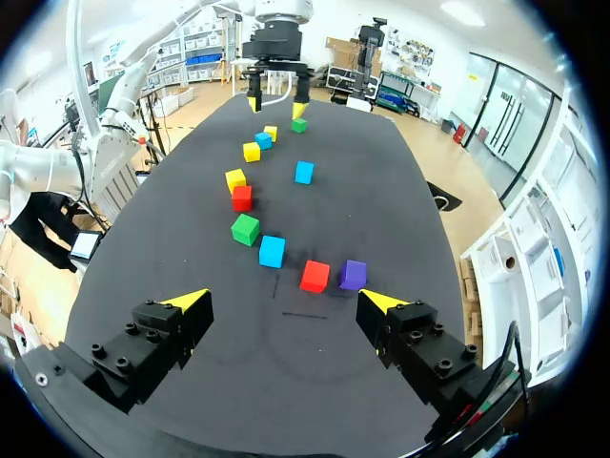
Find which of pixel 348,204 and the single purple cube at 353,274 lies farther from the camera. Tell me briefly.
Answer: Pixel 348,204 is further.
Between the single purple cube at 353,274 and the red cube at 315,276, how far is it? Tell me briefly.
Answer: About 5.0 cm.
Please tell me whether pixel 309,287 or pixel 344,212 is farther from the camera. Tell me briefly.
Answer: Pixel 344,212, it's more distant.
